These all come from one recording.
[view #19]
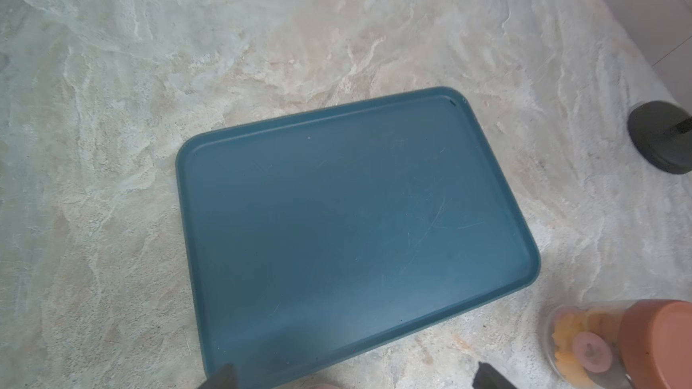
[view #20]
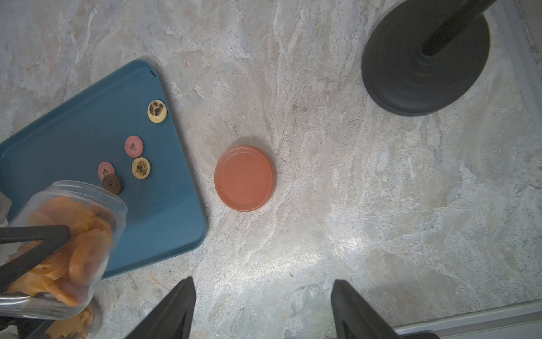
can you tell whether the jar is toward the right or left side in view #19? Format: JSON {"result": "right"}
